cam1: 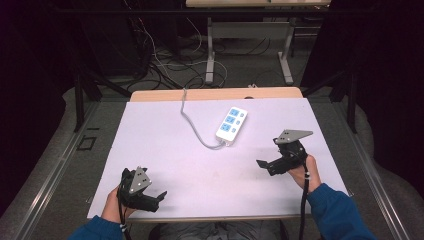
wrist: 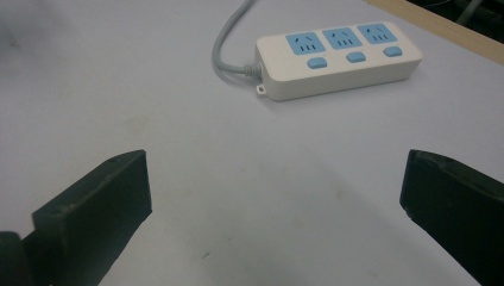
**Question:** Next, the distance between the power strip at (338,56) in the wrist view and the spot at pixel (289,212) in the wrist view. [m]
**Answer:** The distance is about 0.164 m.

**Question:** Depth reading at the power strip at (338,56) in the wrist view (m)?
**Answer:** Roughly 0.260 m.

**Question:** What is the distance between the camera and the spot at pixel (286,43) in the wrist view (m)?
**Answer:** I'd say 0.269 m.

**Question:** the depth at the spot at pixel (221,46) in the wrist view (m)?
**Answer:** I'd estimate 0.309 m.

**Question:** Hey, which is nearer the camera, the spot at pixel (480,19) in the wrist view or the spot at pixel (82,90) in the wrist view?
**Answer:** Pretty sure it's the spot at pixel (82,90) in the wrist view.

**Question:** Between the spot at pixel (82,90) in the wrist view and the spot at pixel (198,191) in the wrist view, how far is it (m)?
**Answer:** The distance is about 0.172 m.

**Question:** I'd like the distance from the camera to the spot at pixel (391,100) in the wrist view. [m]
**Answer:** Somewhere near 0.267 m.

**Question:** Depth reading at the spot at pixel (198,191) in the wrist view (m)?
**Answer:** That's 0.206 m.

